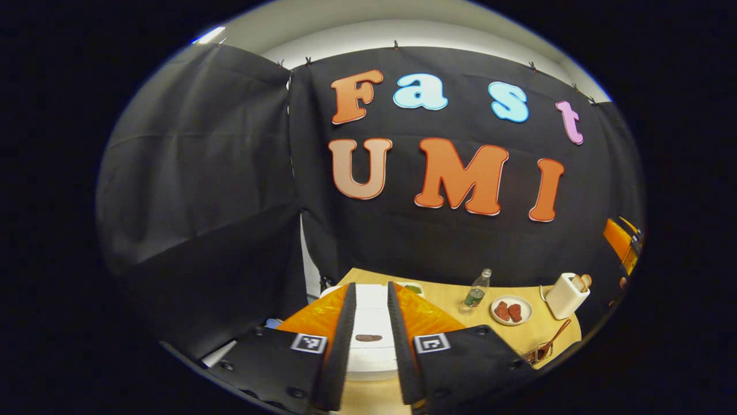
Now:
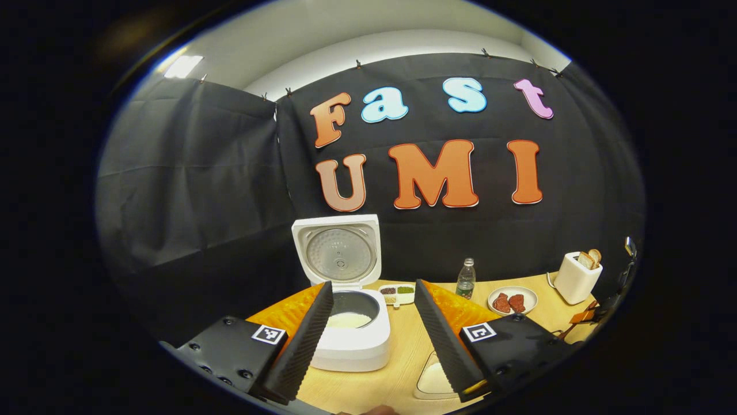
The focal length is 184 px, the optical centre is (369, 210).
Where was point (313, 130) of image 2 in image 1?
[332, 104]
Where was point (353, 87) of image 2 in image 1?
[387, 67]
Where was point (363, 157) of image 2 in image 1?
[388, 142]
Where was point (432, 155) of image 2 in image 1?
[465, 156]
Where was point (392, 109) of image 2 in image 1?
[430, 98]
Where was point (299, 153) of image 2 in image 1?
[309, 126]
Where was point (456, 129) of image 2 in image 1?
[494, 135]
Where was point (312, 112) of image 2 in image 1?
[334, 84]
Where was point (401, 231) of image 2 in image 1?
[414, 228]
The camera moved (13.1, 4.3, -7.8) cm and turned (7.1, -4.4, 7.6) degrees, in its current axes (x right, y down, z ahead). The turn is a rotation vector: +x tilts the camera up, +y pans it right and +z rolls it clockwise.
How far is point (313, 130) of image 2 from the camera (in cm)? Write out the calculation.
In image 1: (332, 104)
Lens distortion: too large to triangulate
Depth: about 100.8 cm
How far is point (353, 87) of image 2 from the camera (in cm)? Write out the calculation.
In image 1: (387, 67)
Lens distortion: too large to triangulate
Depth: about 82.7 cm
